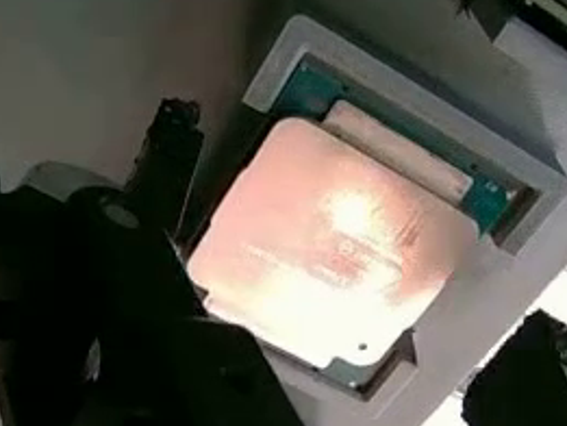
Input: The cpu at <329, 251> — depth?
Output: roughly 156 mm
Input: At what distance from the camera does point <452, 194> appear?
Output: roughly 153 mm
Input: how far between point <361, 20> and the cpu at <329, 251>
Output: roughly 40 mm
